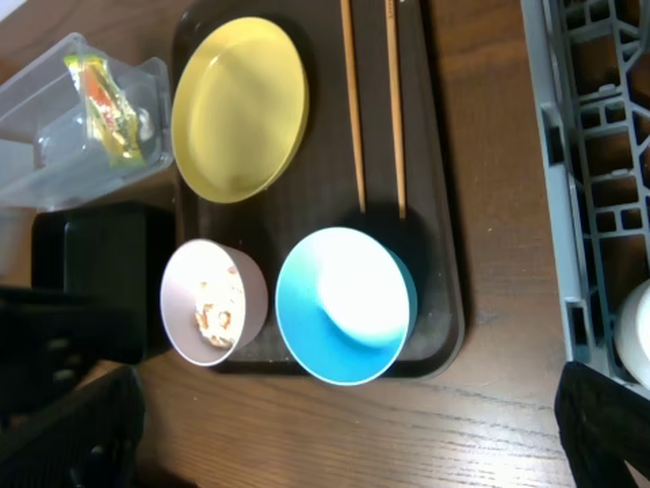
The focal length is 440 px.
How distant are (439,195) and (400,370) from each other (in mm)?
143

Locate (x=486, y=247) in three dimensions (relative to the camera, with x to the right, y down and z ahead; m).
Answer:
(0.120, 0.002, 0.320)

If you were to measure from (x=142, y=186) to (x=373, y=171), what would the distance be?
32.5 cm

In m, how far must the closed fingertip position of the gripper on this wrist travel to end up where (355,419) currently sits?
0.31

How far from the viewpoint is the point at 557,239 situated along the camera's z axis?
204 mm

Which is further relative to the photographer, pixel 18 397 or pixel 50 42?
pixel 50 42

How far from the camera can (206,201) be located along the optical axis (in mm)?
488

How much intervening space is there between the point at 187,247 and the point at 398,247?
0.21 meters

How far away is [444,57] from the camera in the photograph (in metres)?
0.34

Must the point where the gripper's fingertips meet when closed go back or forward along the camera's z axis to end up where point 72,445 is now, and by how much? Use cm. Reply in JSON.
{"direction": "back", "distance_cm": 2.0}

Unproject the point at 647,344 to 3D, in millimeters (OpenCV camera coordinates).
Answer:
(134, 42, 176)

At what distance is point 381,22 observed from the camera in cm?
36.8

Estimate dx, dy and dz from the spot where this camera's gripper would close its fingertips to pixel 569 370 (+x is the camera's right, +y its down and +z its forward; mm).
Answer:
(48, -8, -4)

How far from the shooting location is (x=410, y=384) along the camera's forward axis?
0.35m

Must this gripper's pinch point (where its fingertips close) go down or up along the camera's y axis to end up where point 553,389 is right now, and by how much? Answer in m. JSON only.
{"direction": "down", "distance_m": 0.065}

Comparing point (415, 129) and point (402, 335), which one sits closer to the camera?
point (402, 335)

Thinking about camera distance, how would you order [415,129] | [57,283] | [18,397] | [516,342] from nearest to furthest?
[18,397], [516,342], [415,129], [57,283]

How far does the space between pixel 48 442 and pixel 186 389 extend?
0.47 meters

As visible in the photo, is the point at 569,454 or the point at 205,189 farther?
the point at 205,189

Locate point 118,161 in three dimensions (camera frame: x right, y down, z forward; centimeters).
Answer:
(-24.8, -9.9, 53.6)

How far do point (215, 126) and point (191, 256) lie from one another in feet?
0.47

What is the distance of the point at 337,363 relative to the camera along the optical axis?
13.99 inches

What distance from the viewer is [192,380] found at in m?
0.50

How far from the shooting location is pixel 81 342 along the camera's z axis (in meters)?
0.30

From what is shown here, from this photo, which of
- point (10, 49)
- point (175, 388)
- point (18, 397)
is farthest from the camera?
point (10, 49)

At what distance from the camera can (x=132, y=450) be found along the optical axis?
9.4cm

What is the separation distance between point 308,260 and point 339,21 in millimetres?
218
